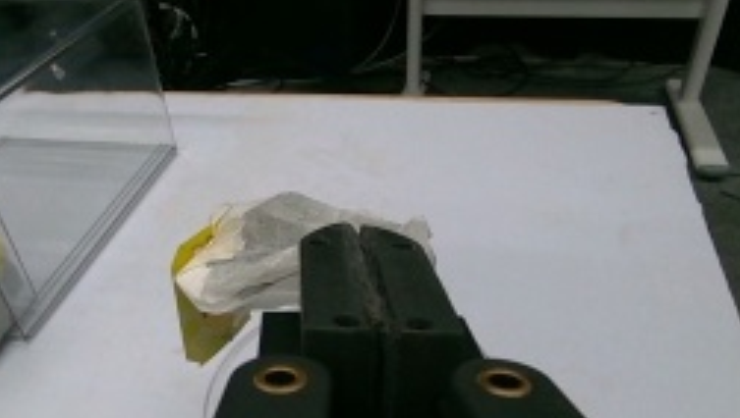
The distance between the lens and the surface at (623, 284) is 0.320 m.
In this image, the depth of the surface at (42, 4) is roughly 0.382 m.
The distance between the camera and the surface at (411, 257) comes out to 0.104 m.
distance from the surface at (411, 257) to the surface at (623, 284) is roughly 0.246 m
Seen from the camera, the surface at (110, 48) lies at a depth of 0.352 m.
The distance from the camera to the surface at (54, 339) is 0.293 m.
The surface at (623, 404) sits 0.263 m from the camera.
Going straight from the surface at (54, 339) to the surface at (623, 404) covers 0.257 m.
